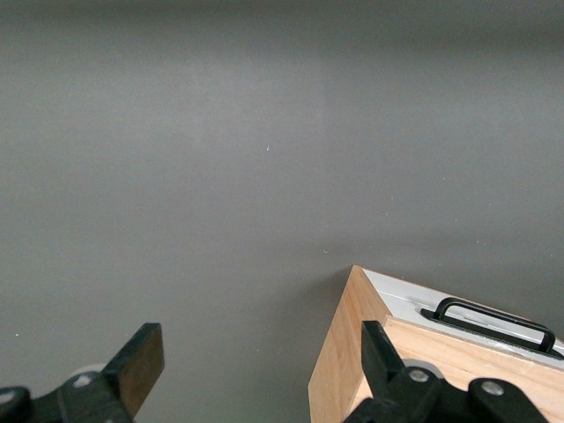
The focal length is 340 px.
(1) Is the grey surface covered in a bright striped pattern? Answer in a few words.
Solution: No, it's plain grey
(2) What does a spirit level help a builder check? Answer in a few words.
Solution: Whether a surface is level
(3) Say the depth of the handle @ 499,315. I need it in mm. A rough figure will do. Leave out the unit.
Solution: 449
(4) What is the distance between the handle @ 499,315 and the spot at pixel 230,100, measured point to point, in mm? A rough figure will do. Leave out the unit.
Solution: 507
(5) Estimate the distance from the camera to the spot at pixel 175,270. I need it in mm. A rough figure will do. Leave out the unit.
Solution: 610
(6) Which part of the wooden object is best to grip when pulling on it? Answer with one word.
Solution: Handle
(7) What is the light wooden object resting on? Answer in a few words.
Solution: A plain grey surface
